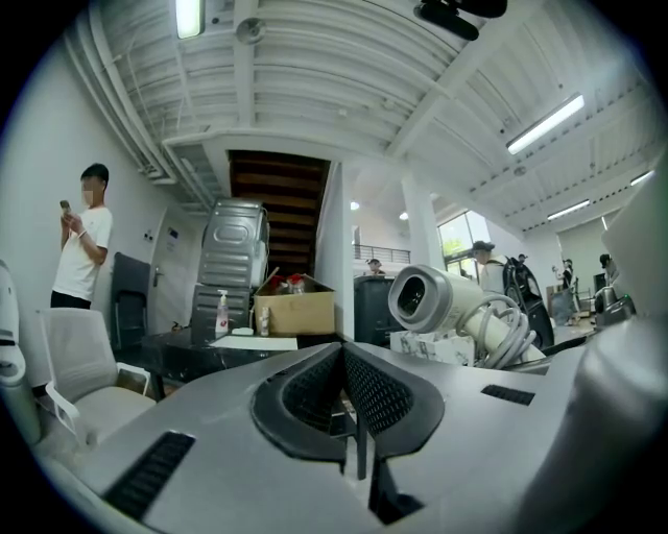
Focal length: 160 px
Range to point (209, 269)?
3.7 ft
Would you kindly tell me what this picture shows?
It shows a fisheye view from a gripper in a white-walled indoor space with a chair, a table with a cardboard box, a white device with coiled hoses, and several people.
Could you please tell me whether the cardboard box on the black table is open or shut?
Open
Work out which of the dark wooden staircase at (277, 193) and the pump bottle at (221, 312) is closer to the camera.
the pump bottle
Work out how far the cardboard box at (294, 310) is from the camera's viewpoint.
3.3 ft
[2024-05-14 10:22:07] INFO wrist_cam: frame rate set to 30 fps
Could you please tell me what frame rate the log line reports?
The log line reports a frame rate of 30 fps.
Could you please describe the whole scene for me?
This is a wide fisheye view of a bright indoor space with white walls and an exposed white ceiling, with a gripper in the foreground. On the left, a person in a white T-shirt stands near a white chair, and a table nearby holds a bottle and a cardboard box. On the right, there is a white cylindrical device with coiled hoses, and several people can be seen in the background.
